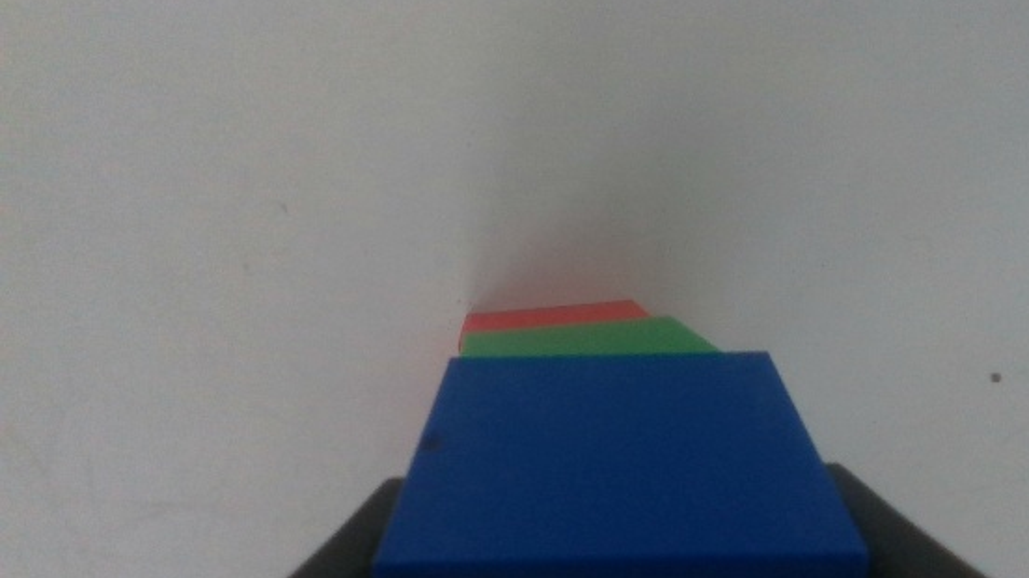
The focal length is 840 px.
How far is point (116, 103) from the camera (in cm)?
22.1
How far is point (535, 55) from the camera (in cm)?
23.7
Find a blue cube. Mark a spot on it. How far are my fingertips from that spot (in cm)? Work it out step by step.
Where the fingertips would meet: at (624, 544), depth ≈ 11.9 cm
Blue cube: at (619, 528), depth ≈ 9.8 cm
Forward = object depth − fingertip depth = 9.8 − 11.9 = -2.1 cm
Right of the fingertips ≈ -0.1 cm
Down from the fingertips ≈ -0.8 cm
Distance = √(forward² + right² + down²) = √((-2.1)² + (-0.1)² + (-0.8)²) = 2.2 cm
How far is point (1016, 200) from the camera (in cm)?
26.6
